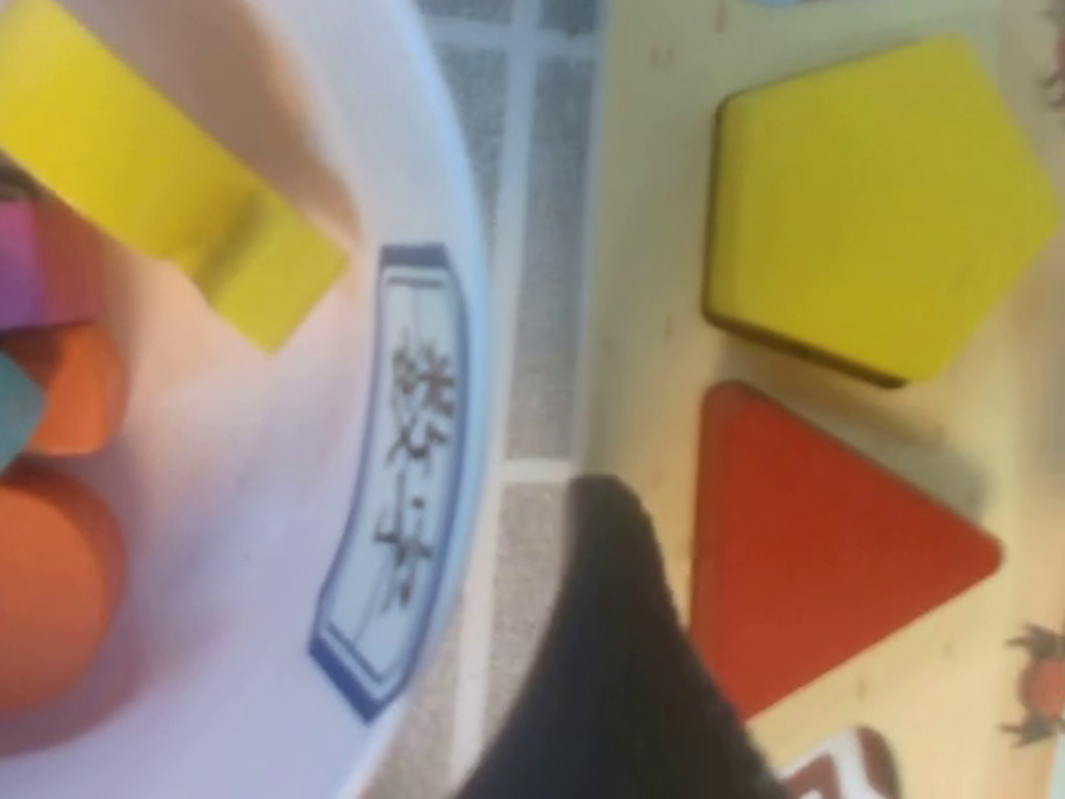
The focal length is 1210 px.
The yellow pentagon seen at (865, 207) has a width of 1.4 inches.
